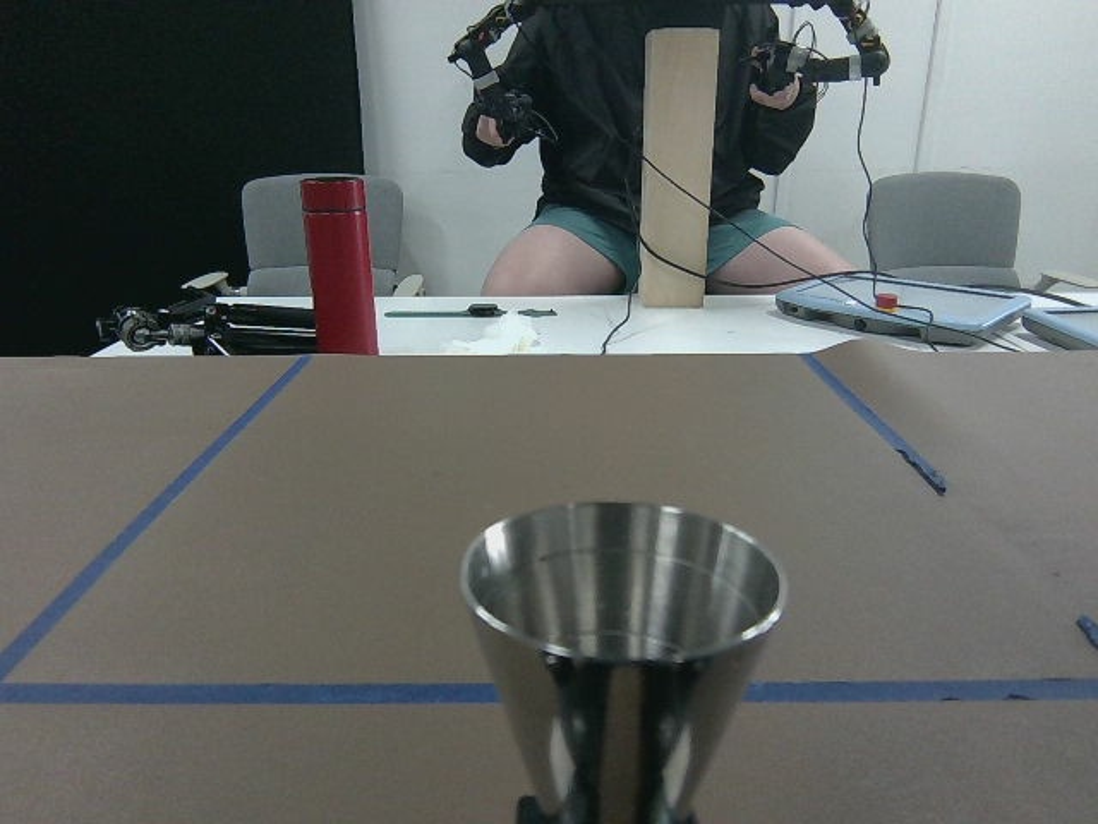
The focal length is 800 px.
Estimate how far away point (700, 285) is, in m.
1.235
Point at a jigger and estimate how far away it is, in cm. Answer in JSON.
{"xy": [623, 617], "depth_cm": 15.6}
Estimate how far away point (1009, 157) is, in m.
2.448
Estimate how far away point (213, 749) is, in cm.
25.3
